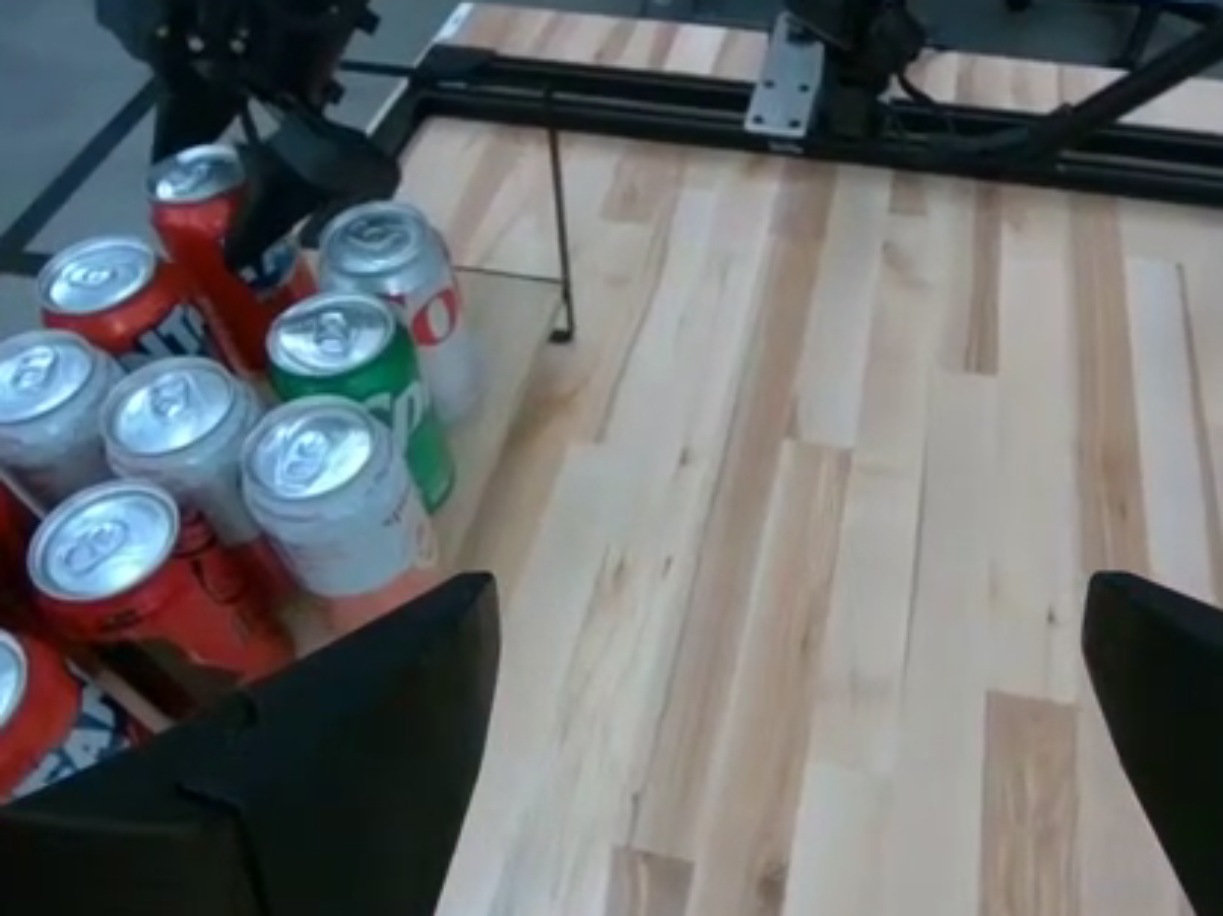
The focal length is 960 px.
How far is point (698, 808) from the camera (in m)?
0.46
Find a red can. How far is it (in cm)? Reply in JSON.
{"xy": [116, 296], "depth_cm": 45.3}
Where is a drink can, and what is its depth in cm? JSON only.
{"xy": [36, 382], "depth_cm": 41.4}
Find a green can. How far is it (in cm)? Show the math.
Position in the image: (338, 341)
Opposite edges: (284, 313), (444, 435)
Size in the image = sqrt((444 - 284)^2 + (435 - 313)^2) = 201 px
Real size: about 9.7 cm
Distance from the camera = focal length * real size / size in the image = 960 * 9.7 / 201 = 46.3 cm
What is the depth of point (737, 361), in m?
0.64
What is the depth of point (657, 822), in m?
0.46
